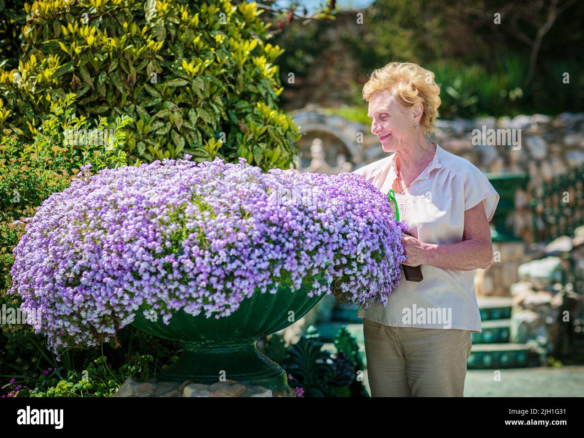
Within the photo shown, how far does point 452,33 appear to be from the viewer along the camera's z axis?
1477 centimetres

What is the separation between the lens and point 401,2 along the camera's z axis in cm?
1506

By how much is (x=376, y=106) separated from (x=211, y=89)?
107cm

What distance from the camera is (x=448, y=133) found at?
11509 millimetres

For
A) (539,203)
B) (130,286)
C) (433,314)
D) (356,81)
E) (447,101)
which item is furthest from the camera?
(356,81)

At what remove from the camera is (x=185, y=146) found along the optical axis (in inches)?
126

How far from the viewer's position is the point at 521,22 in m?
14.5

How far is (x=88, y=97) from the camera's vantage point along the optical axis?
3.14 m

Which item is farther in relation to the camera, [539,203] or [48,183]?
[539,203]

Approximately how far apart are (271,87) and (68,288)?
2.06 m

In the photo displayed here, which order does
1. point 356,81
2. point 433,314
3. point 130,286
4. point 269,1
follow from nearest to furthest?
1. point 130,286
2. point 433,314
3. point 269,1
4. point 356,81

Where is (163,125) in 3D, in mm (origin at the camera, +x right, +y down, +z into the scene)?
(-662, -480, 3060)

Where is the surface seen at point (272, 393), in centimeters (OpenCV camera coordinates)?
(-7, 65, 222)

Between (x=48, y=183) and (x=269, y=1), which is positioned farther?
(x=269, y=1)

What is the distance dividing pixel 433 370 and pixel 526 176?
307 inches

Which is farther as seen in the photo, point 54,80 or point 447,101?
point 447,101

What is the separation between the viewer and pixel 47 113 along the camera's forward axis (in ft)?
10.2

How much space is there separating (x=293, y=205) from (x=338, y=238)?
0.19 metres

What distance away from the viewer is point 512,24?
1414 cm

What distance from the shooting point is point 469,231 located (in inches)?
95.7

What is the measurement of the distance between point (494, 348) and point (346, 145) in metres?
5.84

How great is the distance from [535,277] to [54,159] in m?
6.19

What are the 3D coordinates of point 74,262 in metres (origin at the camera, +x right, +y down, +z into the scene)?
(-0.73, 0.14, 1.99)
